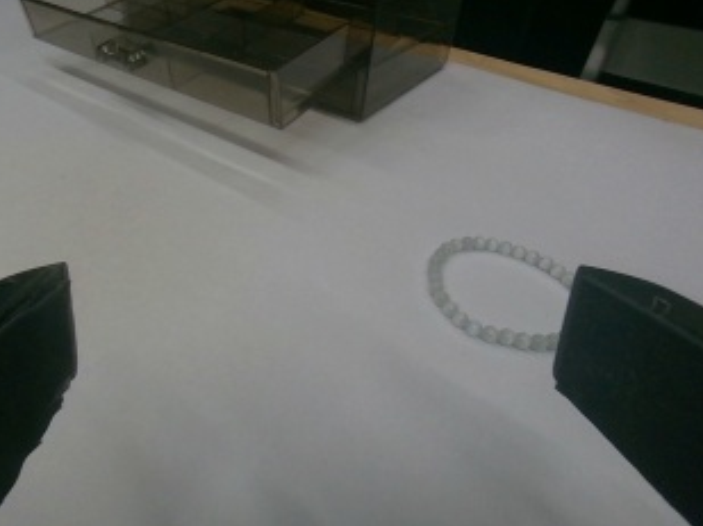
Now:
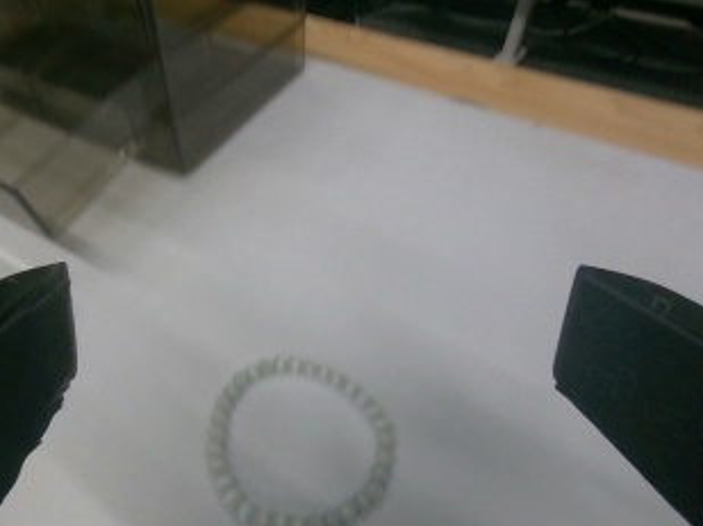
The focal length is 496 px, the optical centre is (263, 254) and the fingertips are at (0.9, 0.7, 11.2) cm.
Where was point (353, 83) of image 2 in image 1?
[492, 79]
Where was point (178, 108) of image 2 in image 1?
[374, 55]
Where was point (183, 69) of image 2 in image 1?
[385, 24]
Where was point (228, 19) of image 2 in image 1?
out of view
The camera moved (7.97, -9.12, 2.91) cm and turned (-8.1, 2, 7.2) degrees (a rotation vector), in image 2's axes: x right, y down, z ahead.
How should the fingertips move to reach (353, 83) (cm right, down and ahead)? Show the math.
Same point in image 1: (492, 79)
Lens distortion: small
With the camera's turn undone = (492, 79) rotated by (8.1, -2, -7.2) degrees = (457, -30)
Disparity in y = -30 - 83 = -113 px
Pixels from centre = -30 - 254 = -284 px
Depth = (focal length × move down - pixels from centre × move ahead) / disparity = (496 × (-9.12) - (-284) × 2.91) / (-113) = (-4523.52 - (-826.44)) / (-113) = -3697.08 / (-113) = 32.7 cm
Right of the camera = (x - centre x) × depth / focal length = (353 - 263) × 32.7 / 496 = 5.9 cm
Down from the camera = (y - centre y) × depth / focal length = (83 - 254) × 32.7 / 496 = -11.3 cm
From the fingertips = (right, down, depth) - fingertips = (5.9, -11.3, 32.7) - (0.9, 0.7, 11.2) = (5.0, -12.0, 21.5) cm
Would closing now pinch that exact spot? no
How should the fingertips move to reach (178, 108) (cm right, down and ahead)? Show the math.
Same point in image 1: (374, 55)
Lens distortion: small
With the camera's turn undone = (374, 55) rotated by (8.1, -2, -7.2) degrees = (331, -43)
Disparity in x = 331 - 178 = 153 px
Pixels from centre = 331 - 263 = 68 px
Depth = (focal length × move right - pixels from centre × move ahead) / disparity = (496 × 7.97 - 68 × 2.91) / 153 = (3953.12 - 197.88) / 153 = 3755.24 / 153 = 24.5 cm
Right of the camera = (x - centre x) × depth / focal length = (178 - 263) × 24.5 / 496 = -4.2 cm
Down from the camera = (y - centre y) × depth / focal length = (108 - 254) × 24.5 / 496 = -7.2 cm
From the fingertips = (right, down, depth) - fingertips = (-4.2, -7.2, 24.5) - (0.9, 0.7, 11.2) = (-5.1, -7.9, 13.3) cm
Would closing now pinch that exact spot? no
